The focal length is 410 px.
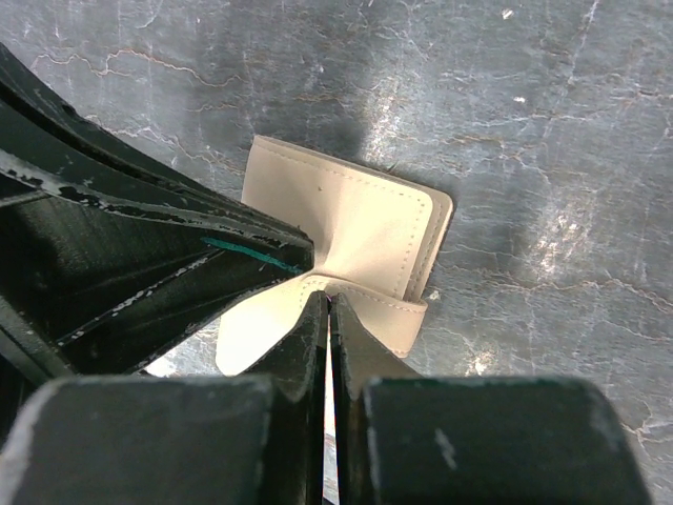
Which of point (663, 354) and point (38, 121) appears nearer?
point (38, 121)

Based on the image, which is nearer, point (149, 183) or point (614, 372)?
point (149, 183)

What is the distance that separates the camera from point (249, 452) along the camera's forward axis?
1.23 inches

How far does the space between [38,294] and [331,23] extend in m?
0.126

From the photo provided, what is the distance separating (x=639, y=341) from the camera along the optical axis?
0.136 meters

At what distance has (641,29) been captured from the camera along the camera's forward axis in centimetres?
11.6

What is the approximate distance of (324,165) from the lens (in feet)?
0.489

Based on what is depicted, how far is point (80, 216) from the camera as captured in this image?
9.8 cm

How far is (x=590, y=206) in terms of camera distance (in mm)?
132

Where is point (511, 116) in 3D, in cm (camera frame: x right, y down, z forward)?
(5.8, -4.5, 13.3)

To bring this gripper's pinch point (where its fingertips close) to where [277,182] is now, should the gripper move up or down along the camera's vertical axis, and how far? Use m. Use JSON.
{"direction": "up", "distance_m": 0.045}

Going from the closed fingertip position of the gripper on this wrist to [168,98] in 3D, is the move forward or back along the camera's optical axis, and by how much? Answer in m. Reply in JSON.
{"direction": "forward", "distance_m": 0.031}

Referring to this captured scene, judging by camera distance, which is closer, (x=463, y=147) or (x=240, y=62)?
(x=463, y=147)

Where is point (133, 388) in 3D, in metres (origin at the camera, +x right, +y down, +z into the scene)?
(-0.017, 0.011, 0.034)

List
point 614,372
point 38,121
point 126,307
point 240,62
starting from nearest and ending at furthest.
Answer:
1. point 38,121
2. point 126,307
3. point 614,372
4. point 240,62

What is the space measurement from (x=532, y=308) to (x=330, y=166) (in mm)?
88

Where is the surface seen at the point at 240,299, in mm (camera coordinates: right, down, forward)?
(-33, 16, 142)

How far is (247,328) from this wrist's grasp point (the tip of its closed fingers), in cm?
5.1

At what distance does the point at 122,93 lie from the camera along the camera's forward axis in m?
0.189

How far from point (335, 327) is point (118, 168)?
0.230ft

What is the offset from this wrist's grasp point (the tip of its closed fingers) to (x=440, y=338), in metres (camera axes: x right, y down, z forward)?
(0.044, 0.015, 0.012)

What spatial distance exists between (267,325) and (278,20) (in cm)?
12.0

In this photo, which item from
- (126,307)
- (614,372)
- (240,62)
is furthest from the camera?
(240,62)

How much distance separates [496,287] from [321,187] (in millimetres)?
73

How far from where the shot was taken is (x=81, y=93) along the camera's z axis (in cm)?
19.7

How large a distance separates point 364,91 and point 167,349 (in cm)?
11.1

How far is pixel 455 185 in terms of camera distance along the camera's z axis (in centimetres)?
14.5
